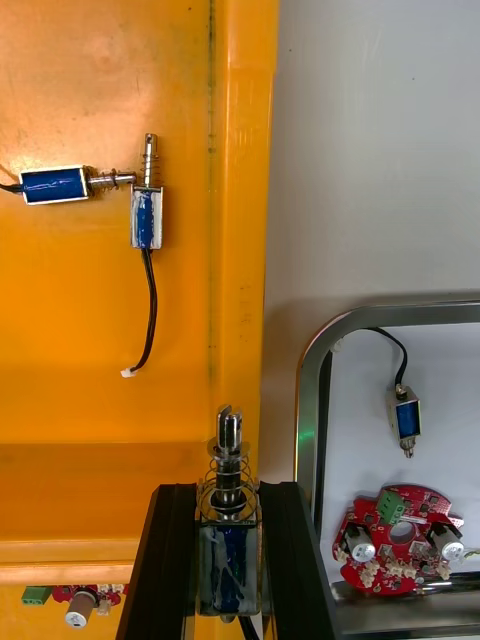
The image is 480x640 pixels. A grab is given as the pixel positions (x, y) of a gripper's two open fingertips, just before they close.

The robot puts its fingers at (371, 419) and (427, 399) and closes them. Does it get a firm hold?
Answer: Yes

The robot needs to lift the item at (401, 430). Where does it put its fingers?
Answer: [[370, 420], [428, 406]]

